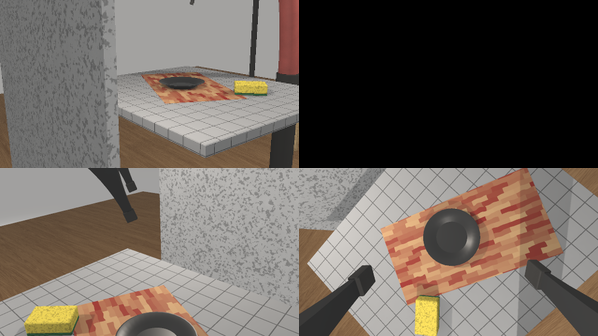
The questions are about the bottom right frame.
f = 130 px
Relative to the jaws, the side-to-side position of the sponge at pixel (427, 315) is 6.2 centimeters left.
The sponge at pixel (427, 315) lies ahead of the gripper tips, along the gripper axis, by 19.2 centimeters.
